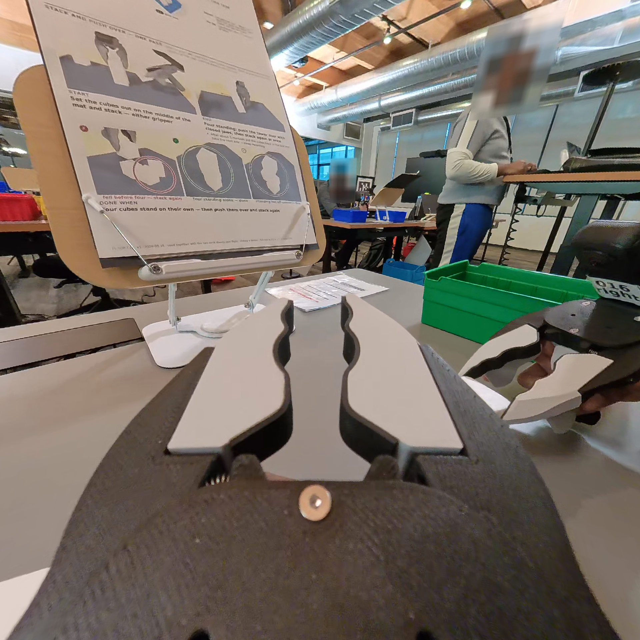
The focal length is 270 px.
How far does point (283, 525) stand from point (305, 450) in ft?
0.749

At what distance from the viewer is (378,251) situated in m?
3.485

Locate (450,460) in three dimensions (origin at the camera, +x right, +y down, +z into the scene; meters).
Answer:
(0.029, 0.032, 0.060)

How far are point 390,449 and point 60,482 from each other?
0.963ft

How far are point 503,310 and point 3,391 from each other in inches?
26.41

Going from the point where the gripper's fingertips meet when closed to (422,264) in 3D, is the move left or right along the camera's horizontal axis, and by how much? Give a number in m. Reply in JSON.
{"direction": "right", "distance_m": 1.225}

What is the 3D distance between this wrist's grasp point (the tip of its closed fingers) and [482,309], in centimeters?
40.3

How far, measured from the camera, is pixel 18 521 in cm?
19.1

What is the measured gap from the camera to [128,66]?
31.1 cm

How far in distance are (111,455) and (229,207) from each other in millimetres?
356

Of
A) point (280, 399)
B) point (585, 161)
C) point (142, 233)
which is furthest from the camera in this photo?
point (585, 161)

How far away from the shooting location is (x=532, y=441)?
27.7cm

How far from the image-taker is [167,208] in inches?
12.44

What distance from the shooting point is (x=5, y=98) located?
474.0 cm

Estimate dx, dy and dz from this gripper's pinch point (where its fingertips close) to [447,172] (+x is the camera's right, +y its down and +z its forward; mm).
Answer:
(710, -808, 1348)

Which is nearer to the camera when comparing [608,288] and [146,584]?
[146,584]

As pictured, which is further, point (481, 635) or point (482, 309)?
point (482, 309)

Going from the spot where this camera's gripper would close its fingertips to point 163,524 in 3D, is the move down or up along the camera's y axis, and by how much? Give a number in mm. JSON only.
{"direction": "down", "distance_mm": 46}

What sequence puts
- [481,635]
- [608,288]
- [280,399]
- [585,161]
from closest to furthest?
[481,635], [280,399], [608,288], [585,161]

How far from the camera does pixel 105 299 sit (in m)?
1.873

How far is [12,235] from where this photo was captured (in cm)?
125.7

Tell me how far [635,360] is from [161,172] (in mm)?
486

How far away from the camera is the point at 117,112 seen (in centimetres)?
29.8

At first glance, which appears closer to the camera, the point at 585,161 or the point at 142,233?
the point at 142,233

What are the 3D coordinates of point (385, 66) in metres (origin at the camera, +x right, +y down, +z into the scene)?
(1.151, -4.425, 4.693)

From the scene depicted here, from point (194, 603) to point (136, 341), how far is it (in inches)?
19.15

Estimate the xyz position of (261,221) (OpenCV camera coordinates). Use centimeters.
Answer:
(-8.3, -14.0, 38.4)
